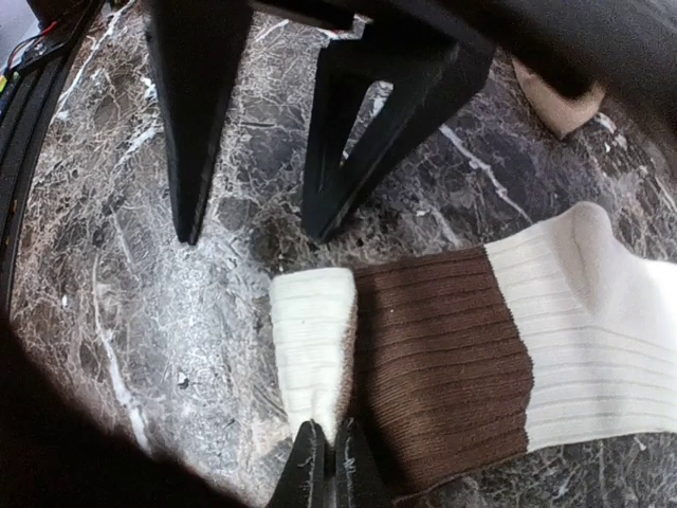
Prompt: Let me know the depth of the spot at pixel <241, 217>. Answer in a sentence.
Response: The depth of the spot at pixel <241, 217> is 14cm.

Prompt: I want to know how far the spot at pixel <241, 217> is from the spot at pixel <83, 51>. Answer in a sentence.
Response: A straight line from the spot at pixel <241, 217> to the spot at pixel <83, 51> would be 25cm long.

Prompt: Figure out whether the spot at pixel <390, 278> or the spot at pixel <126, 144> is nearer the camera. Answer in a sentence.
Response: When the spot at pixel <126, 144> and the spot at pixel <390, 278> are compared by distance to the camera, the closer is the spot at pixel <390, 278>.

Prompt: Please report the distance between the lens and the spot at pixel <376, 129>. Answer in a sentence.
Response: The camera's distance to the spot at pixel <376, 129> comes out to 10cm.

Prompt: nearer the camera? the spot at pixel <482, 96> or the spot at pixel <113, 76>
Answer in a sentence.
Response: Of the spot at pixel <113, 76> and the spot at pixel <482, 96>, the one nearer the lens is the spot at pixel <482, 96>.

Prompt: How far is the spot at pixel <83, 51> from where the picture was taken? Answer in a sentence.
Response: The spot at pixel <83, 51> is at a depth of 23cm.

Prompt: Let me check the distance from the spot at pixel <376, 129> to the spot at pixel <126, 144>. Answer in a sentence.
Response: The straight-line distance between the spot at pixel <376, 129> and the spot at pixel <126, 144> is 14cm.

